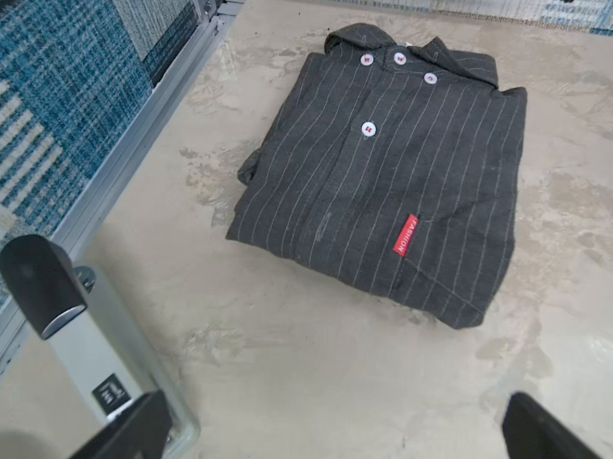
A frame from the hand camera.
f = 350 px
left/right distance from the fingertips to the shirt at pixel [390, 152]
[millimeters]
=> Right: 48 millimeters
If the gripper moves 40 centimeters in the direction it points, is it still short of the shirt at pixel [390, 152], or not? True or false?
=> False
